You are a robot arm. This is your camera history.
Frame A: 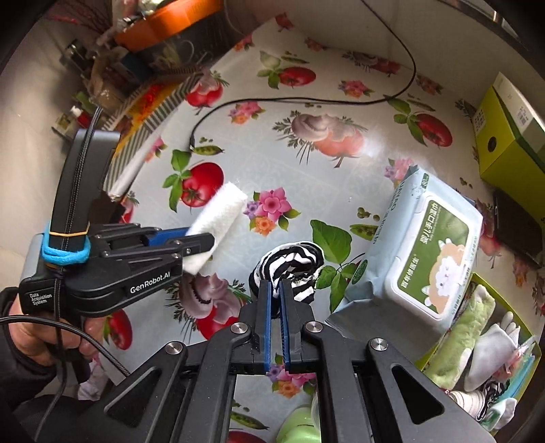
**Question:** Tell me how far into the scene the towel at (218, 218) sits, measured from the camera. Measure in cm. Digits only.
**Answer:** 20.2

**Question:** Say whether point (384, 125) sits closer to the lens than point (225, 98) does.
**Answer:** yes

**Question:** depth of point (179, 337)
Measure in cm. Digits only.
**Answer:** 21.1

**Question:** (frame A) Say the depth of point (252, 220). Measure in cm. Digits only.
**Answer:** 23.3

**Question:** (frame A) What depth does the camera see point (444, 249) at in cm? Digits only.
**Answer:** 12.0

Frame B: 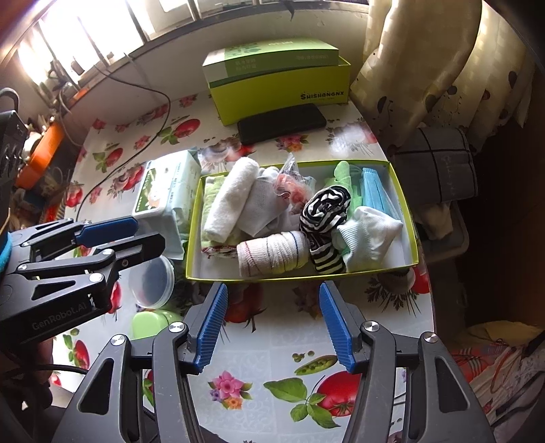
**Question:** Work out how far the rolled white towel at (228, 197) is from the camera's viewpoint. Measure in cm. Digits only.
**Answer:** 22.4

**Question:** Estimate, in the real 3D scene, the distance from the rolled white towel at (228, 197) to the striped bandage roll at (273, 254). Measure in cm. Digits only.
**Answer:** 7.8

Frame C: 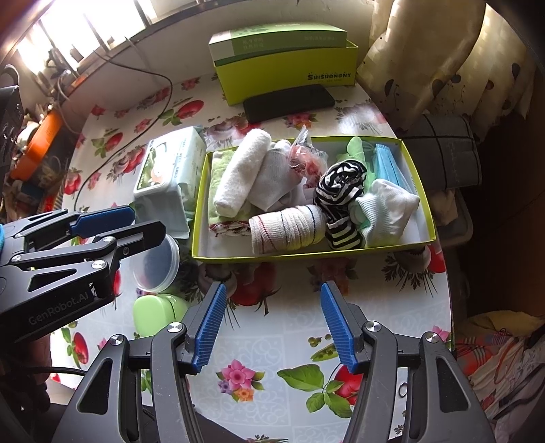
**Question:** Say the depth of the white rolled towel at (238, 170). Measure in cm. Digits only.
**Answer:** 20.5

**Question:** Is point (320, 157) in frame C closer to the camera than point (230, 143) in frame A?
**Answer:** yes

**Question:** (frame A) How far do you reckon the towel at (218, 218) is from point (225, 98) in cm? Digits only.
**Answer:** 24.0

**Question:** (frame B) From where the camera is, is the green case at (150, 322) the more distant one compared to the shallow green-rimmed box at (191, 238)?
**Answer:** no

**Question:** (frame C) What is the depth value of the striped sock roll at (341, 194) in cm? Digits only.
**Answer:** 19.5

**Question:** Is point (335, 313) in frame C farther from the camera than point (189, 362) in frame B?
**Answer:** yes

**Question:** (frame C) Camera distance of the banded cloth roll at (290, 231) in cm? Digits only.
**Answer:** 20.5

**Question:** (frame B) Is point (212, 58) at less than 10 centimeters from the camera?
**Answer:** no

